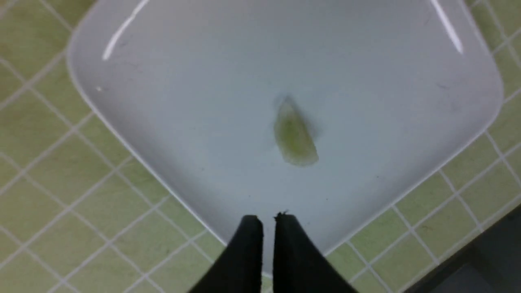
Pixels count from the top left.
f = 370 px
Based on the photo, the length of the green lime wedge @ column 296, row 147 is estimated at 49 millimeters.
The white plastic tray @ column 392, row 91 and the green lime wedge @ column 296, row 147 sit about 84 millimeters from each other.
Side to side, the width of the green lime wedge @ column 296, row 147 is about 25 millimeters.
